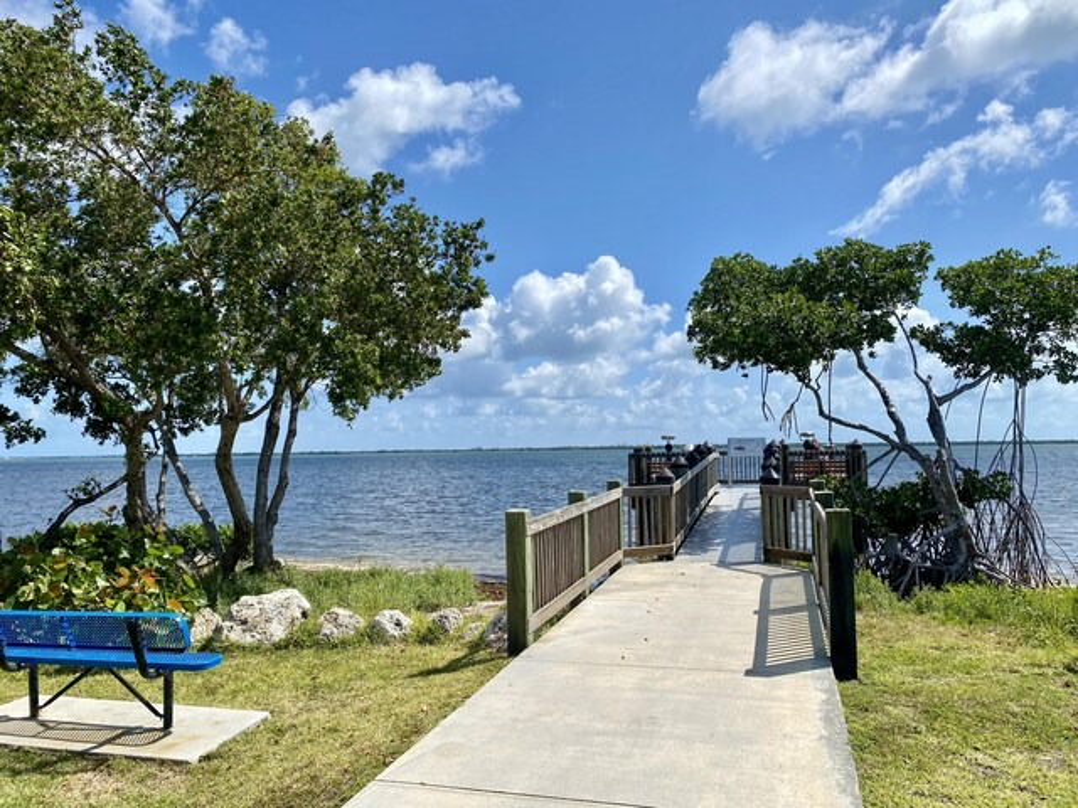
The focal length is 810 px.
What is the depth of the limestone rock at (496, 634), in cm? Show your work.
Edges: (499, 612), (499, 653)
Actual span ≈ 37.9 cm
Apparent span = 653 − 612 = 41 px
Distance from the camera = focal length × actual span ÷ apparent span = 810 × 37.9 ÷ 41 = 748.8 cm
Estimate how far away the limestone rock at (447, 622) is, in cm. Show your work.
Edges: (430, 620), (463, 620)
Actual span ≈ 34.1 cm
Apparent span = 463 − 430 = 33 px
Distance from the camera = focal length × actual span ÷ apparent span = 810 × 34.1 ÷ 33 = 837.0 cm
